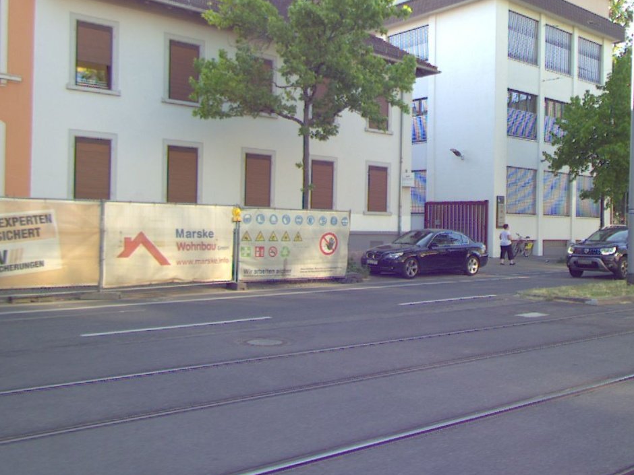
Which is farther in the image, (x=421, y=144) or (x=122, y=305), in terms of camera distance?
(x=421, y=144)

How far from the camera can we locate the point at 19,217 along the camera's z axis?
43.4 feet

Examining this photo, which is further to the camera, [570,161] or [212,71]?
[570,161]

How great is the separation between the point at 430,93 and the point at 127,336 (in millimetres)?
28332

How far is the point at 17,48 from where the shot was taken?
18876mm

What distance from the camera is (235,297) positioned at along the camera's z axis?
13.2 metres

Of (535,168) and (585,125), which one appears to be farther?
(535,168)

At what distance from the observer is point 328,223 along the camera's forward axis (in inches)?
713

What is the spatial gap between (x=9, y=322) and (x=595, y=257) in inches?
658

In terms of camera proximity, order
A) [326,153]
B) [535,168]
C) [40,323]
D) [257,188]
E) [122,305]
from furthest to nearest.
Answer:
[535,168] > [326,153] > [257,188] > [122,305] > [40,323]

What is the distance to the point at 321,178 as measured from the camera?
82.7 feet

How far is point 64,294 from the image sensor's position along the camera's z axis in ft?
46.0

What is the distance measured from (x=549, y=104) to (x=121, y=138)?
23.5 meters

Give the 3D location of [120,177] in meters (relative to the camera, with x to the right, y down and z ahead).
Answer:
(-5.91, -1.76, 20.65)

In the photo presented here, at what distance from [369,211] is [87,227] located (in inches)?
570

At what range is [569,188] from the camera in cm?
3559

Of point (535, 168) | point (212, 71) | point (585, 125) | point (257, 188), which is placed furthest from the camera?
point (535, 168)

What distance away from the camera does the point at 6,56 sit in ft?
61.3

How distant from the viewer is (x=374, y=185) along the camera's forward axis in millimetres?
26886

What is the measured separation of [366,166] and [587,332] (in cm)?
1817

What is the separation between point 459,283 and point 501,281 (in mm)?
1306

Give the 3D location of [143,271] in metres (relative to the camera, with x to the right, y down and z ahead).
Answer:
(-3.74, 0.71, 14.83)

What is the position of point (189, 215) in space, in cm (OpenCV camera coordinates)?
(-289, -49, 1559)
